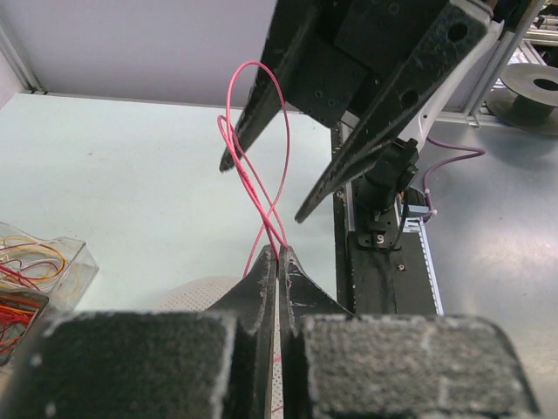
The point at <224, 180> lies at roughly 62.5 centimeters from the camera.
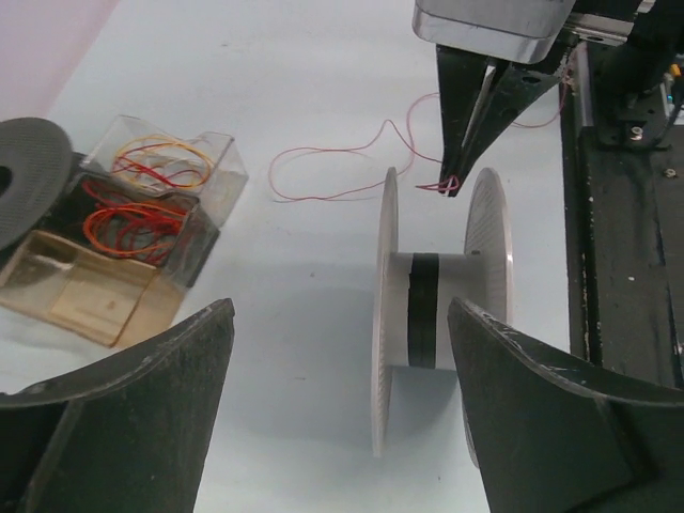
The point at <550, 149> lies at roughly 46.6 centimeters from the camera.
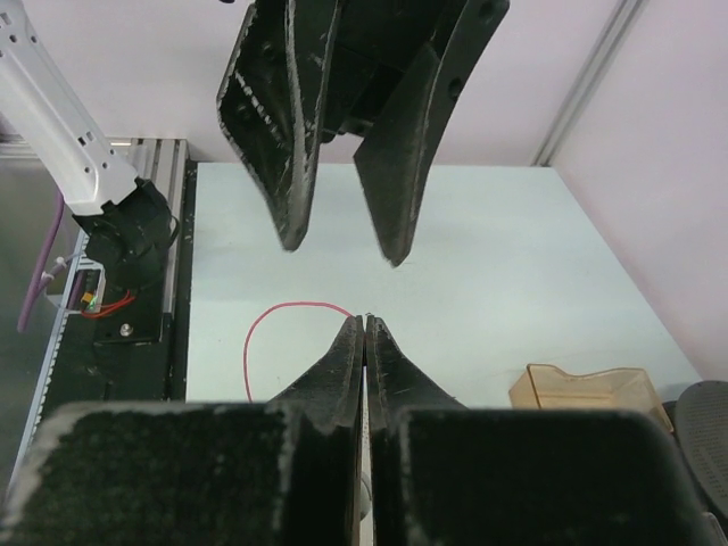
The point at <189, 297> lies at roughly 58.6 centimeters from the camera.
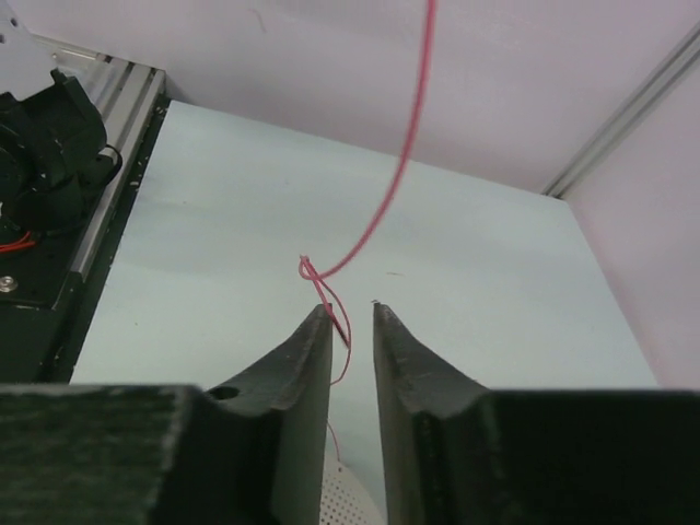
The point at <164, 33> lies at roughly 59.1 centimeters from the camera.
